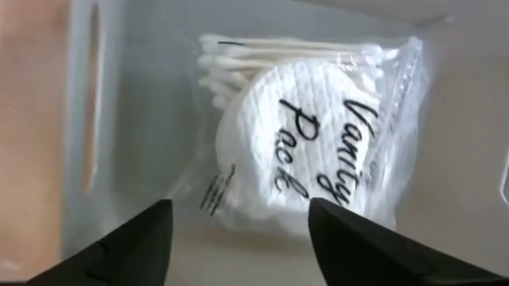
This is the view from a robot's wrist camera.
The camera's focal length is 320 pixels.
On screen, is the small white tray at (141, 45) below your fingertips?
no
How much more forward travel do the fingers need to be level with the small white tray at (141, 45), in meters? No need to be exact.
0.07 meters
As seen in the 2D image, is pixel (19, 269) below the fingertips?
yes
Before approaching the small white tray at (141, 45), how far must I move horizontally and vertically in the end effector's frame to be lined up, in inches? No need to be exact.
2 inches left, then 2 inches up
